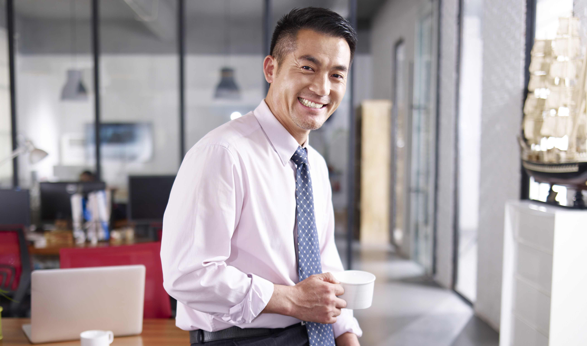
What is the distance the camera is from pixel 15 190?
3490 millimetres

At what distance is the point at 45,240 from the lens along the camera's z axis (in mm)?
3465

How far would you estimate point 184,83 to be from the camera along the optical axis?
4863mm

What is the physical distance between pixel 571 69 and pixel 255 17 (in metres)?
3.79

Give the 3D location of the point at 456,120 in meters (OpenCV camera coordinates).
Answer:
(1.65, -0.53, 4.02)

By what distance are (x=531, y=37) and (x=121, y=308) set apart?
121 inches

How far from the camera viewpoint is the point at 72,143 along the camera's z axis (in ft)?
15.9

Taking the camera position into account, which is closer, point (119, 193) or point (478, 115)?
point (478, 115)

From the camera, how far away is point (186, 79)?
4.98 metres

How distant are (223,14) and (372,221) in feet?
13.0

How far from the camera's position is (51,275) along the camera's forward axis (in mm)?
1274

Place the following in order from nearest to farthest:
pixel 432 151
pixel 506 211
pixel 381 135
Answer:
pixel 506 211 < pixel 432 151 < pixel 381 135

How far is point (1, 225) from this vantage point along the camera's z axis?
323 centimetres

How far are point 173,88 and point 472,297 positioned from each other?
13.5 feet

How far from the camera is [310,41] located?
103 cm

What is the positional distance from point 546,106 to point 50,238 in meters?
3.91

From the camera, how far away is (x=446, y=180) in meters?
4.27

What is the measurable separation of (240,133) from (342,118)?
5.37 meters

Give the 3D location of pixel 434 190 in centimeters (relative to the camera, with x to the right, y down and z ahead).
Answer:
(164, 21, 462)

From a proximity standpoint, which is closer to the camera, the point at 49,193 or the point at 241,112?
the point at 49,193

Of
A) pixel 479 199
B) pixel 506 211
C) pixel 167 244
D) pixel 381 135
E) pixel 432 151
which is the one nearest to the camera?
pixel 167 244

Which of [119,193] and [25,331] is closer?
[25,331]

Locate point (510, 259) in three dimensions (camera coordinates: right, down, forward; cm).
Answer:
(132, 53, 241)
